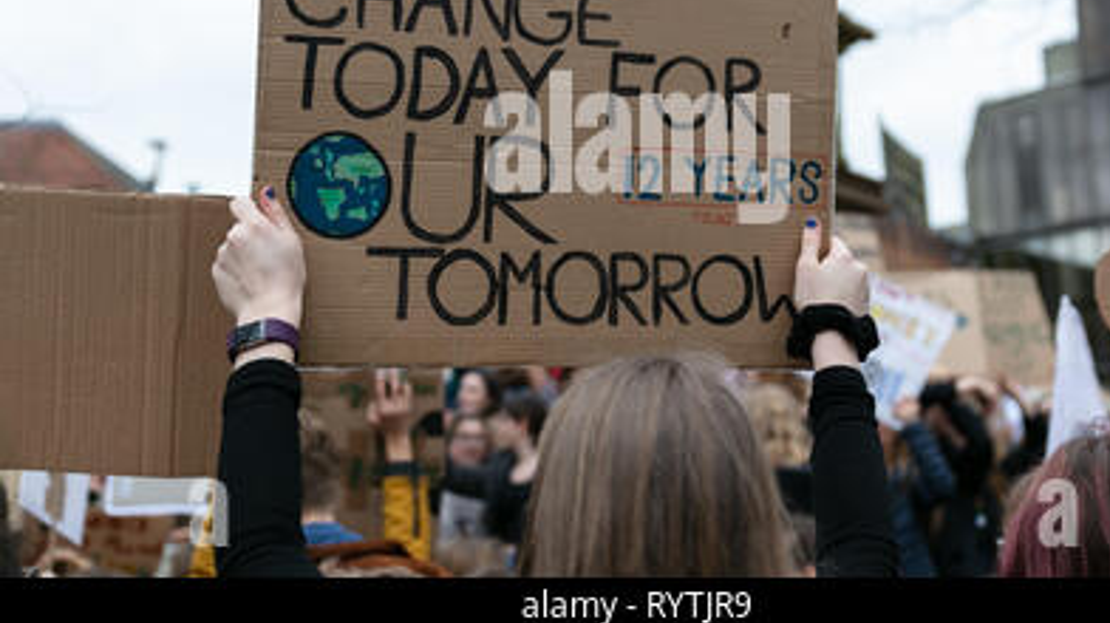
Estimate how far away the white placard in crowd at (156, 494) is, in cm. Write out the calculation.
Endpoints: (101, 496), (206, 498)
Actual size: about 34.4 cm
Size in the image = sqrt((206 - 101)^2 + (498 - 496)^2) = 105 px
Focal length: about 1100 px
Distance from the camera = focal length * actual size / size in the image = 1100 * 34.4 / 105 = 360.4 cm
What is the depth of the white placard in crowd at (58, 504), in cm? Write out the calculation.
Endpoints: (76, 473), (76, 545)
Actual size: about 22.3 cm
Size in the image = 545 - 473 = 72 px
Distance from the camera = focal length * actual size / size in the image = 1100 * 22.3 / 72 = 340.7 cm
